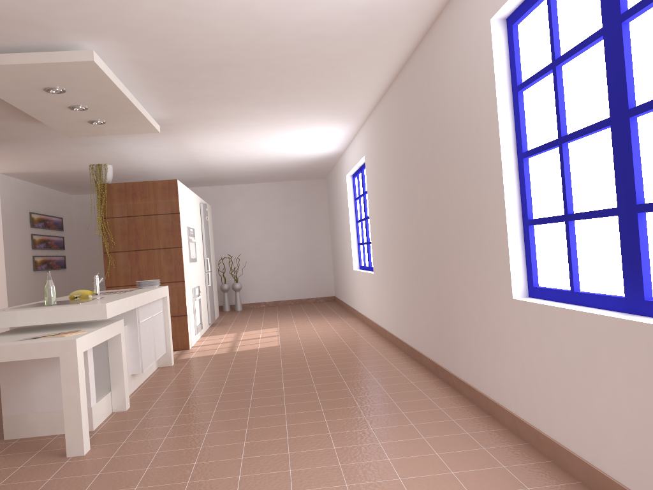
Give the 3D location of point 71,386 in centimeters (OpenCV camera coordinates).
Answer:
(-141, 78, 313)

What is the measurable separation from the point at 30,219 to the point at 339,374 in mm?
6675

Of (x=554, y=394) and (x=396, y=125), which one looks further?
(x=396, y=125)

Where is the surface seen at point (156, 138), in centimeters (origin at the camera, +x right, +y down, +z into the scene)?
(-200, -125, 666)

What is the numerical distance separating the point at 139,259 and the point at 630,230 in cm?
560

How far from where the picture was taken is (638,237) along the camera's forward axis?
1992mm

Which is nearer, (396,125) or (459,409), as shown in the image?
(459,409)

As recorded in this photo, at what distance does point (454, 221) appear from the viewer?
12.1 ft

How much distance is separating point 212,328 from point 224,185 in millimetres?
3833

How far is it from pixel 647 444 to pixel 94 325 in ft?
10.8

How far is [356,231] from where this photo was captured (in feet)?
28.1

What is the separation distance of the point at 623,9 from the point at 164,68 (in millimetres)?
3270

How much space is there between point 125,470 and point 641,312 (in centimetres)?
246

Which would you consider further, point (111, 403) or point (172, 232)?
point (172, 232)

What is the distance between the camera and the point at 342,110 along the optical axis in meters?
5.98

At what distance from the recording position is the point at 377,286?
21.9ft

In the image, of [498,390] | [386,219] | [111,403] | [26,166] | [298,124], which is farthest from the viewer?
[26,166]

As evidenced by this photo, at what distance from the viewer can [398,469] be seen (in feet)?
8.52

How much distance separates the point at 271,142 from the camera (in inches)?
292

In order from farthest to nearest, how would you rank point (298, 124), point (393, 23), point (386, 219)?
point (298, 124) > point (386, 219) > point (393, 23)

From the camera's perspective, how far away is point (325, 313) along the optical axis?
9315mm

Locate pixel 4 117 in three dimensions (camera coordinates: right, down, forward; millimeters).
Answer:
(-3011, -1188, 5282)

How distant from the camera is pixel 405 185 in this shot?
16.2ft
